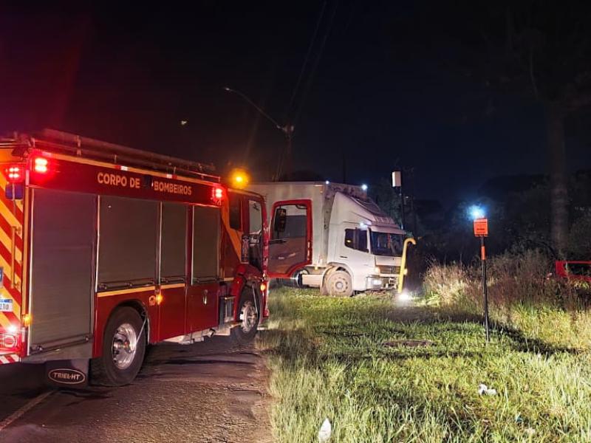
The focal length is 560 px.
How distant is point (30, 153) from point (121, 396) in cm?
302

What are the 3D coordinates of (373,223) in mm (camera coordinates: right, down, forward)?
(2532, 60, 18109)

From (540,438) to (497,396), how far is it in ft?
4.48

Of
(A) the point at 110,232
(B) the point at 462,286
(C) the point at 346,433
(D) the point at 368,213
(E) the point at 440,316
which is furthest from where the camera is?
(D) the point at 368,213

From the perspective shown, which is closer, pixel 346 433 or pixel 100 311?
pixel 346 433

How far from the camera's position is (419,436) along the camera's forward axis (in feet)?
15.8

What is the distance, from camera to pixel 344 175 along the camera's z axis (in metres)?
34.4

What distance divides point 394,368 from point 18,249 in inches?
189

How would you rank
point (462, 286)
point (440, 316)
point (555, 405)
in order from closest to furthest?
point (555, 405) → point (440, 316) → point (462, 286)

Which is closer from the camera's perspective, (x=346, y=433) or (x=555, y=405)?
(x=346, y=433)

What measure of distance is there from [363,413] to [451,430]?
81 cm

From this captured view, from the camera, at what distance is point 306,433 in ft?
16.1

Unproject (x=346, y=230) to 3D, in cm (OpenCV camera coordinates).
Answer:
(167, 30, 1812)

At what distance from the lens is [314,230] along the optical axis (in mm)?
18219

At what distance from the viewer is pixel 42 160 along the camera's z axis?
590 centimetres

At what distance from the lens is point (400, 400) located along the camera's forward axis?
604cm

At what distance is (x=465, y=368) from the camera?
741 centimetres

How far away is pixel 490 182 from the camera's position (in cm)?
7344

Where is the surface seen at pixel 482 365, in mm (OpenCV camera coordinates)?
(2531, 1960, 7562)

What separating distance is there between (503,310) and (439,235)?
98.0ft

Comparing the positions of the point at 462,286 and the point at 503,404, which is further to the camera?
the point at 462,286

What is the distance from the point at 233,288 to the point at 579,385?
5.65 meters

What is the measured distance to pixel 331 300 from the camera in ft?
55.0
